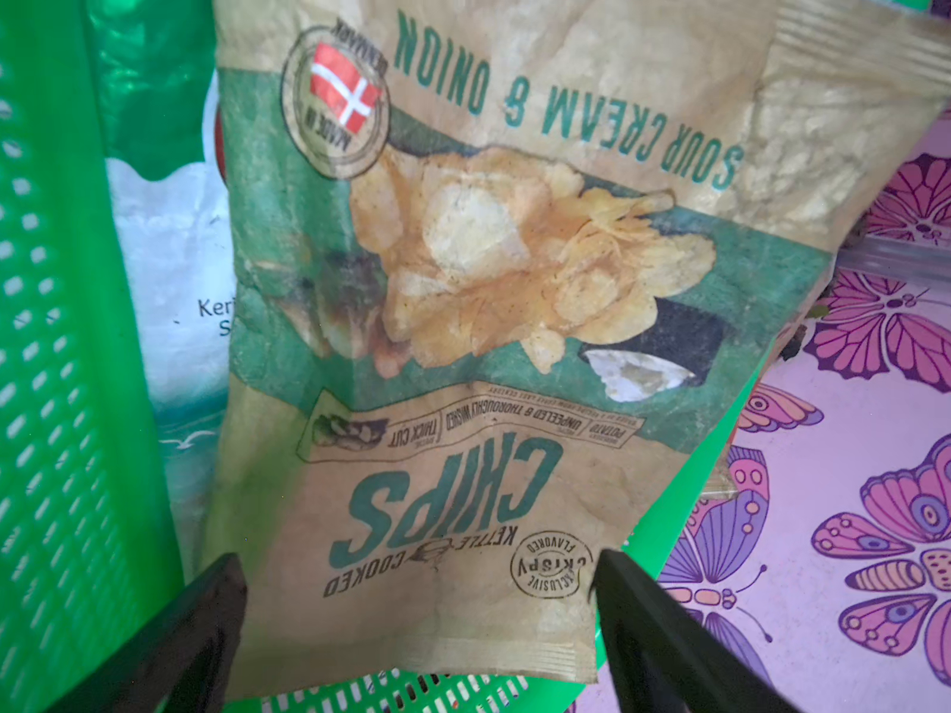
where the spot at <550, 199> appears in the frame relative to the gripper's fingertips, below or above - Above
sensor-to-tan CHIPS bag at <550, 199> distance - 11.2 cm
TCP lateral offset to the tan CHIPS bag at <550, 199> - Right: 3.5 cm
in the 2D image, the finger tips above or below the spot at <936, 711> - Above
